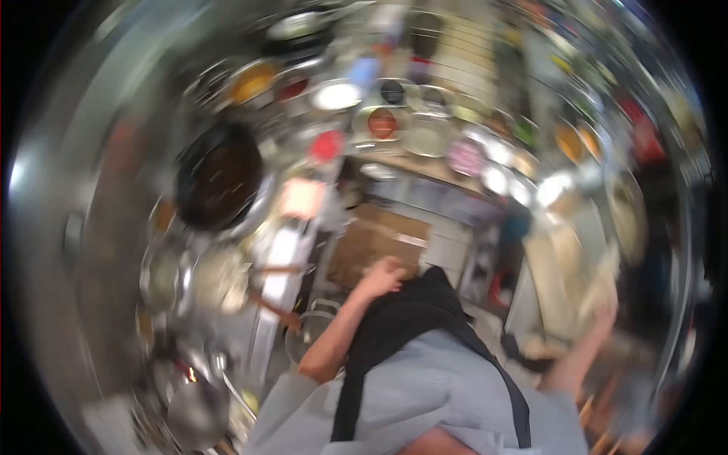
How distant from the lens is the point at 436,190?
50.36 inches

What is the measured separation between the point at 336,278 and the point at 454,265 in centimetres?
74.6

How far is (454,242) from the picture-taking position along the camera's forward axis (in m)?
1.357

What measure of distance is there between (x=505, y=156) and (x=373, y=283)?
0.671 m

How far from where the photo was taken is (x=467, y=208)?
46.91 inches

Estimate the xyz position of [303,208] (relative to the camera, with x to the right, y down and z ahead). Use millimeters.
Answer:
(-208, -65, 789)

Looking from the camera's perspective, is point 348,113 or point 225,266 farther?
point 348,113

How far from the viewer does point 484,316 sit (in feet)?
4.164

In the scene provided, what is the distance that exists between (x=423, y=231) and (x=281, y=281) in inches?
40.43

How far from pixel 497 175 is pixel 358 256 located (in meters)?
0.964

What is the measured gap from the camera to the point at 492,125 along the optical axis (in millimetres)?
752

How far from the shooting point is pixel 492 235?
1.093m

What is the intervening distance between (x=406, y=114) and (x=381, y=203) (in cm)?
78.8

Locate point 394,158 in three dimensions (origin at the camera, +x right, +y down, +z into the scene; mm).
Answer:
(110, -251, 815)

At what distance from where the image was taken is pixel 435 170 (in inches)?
31.12

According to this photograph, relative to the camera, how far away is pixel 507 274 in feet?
2.868

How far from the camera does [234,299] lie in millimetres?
706

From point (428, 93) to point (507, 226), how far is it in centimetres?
68.3

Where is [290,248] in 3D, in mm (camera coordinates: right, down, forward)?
(-251, 72, 766)
